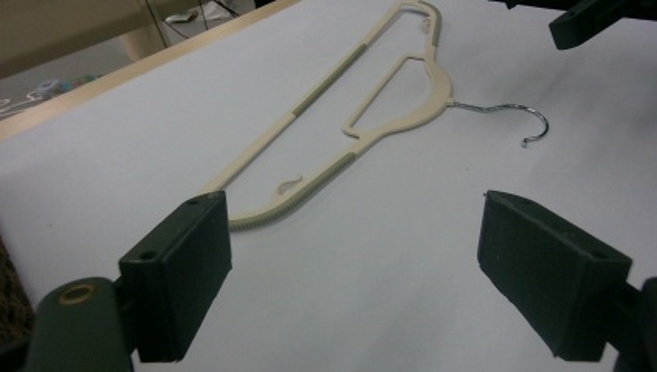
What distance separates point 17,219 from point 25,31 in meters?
1.480

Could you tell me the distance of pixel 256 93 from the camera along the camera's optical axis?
34.8 cm

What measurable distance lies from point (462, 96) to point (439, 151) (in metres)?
0.085

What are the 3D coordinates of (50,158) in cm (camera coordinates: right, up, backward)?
(-25.0, 2.5, -29.9)

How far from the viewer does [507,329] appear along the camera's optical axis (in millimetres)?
170

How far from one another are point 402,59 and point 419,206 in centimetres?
21.0

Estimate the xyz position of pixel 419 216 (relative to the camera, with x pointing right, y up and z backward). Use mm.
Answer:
(60, -20, -224)

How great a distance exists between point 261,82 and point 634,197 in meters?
0.332

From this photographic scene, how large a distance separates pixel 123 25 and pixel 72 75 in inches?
29.54

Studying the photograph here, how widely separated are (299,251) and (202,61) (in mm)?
310

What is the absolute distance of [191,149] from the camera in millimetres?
292

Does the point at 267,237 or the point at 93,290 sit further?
the point at 267,237

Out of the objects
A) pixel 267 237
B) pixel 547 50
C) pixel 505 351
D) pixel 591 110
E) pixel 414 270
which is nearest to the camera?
pixel 505 351

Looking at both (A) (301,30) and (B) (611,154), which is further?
(A) (301,30)

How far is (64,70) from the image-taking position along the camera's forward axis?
6.266ft

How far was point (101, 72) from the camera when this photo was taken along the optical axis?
193.2 centimetres

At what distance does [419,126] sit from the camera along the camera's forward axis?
290 millimetres

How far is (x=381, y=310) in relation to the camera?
18.2 centimetres

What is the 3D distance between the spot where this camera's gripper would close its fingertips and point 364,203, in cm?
12.3

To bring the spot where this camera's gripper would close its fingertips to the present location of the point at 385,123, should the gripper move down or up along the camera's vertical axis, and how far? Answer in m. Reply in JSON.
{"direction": "up", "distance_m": 0.063}

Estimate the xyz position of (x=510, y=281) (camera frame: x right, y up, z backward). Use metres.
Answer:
(0.047, -0.024, -0.086)

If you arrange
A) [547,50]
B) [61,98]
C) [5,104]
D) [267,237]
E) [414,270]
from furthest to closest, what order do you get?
[5,104] > [61,98] > [547,50] > [267,237] > [414,270]

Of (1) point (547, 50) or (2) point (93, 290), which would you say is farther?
(1) point (547, 50)

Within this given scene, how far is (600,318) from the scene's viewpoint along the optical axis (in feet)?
0.219

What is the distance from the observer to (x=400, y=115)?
304 millimetres

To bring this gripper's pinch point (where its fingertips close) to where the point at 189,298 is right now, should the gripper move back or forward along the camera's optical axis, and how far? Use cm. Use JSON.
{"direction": "back", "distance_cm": 4.0}

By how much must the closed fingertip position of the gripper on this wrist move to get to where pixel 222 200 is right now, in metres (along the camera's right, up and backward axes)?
(-0.039, 0.004, 0.022)
